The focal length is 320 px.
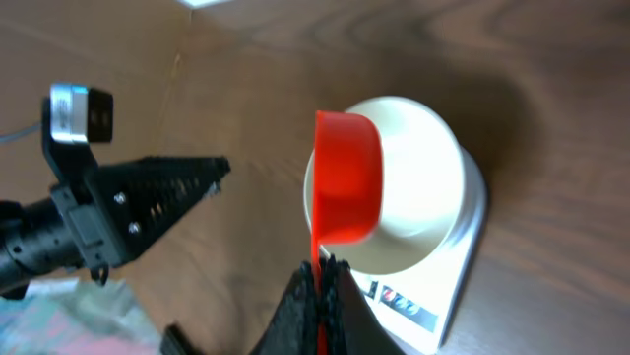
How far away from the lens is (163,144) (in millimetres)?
872

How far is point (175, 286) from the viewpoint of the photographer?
0.71m

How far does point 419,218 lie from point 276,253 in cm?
26.3

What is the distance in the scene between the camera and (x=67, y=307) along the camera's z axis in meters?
0.88

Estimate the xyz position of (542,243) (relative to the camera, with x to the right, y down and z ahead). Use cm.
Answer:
(21.0, 6.1, 28.8)

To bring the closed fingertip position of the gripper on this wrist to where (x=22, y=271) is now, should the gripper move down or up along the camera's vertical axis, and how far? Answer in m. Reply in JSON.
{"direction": "down", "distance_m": 0.034}

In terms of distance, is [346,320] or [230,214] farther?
[230,214]

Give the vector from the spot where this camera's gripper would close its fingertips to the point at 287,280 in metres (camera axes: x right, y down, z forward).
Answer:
(-0.037, 0.126, 0.397)

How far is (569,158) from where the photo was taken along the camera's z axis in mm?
285

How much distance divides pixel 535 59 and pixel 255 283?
0.49 m

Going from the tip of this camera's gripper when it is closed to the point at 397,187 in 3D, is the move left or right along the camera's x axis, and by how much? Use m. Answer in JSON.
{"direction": "right", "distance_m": 0.095}

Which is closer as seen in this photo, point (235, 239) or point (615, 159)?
point (615, 159)

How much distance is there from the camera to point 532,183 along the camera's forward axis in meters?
0.30

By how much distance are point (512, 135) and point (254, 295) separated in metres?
0.44

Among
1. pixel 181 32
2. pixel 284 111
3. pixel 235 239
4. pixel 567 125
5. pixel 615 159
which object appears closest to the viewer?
pixel 615 159

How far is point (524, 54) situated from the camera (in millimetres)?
322

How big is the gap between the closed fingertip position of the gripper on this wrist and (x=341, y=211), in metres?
0.03

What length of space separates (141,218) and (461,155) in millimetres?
246

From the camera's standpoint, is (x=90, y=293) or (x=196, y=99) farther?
(x=90, y=293)

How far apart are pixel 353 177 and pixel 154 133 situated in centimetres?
92.0

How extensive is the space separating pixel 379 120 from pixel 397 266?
146mm

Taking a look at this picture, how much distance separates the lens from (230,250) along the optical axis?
1.966 feet

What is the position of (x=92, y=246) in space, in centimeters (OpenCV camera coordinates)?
(-14.5, 4.6, 20.8)

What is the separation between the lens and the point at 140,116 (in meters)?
0.86

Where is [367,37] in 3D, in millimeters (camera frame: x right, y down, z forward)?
(80, -199, 460)

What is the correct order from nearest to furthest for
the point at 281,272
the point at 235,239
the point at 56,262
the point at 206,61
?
the point at 56,262 < the point at 281,272 < the point at 235,239 < the point at 206,61

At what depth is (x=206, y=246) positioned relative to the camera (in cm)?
65.5
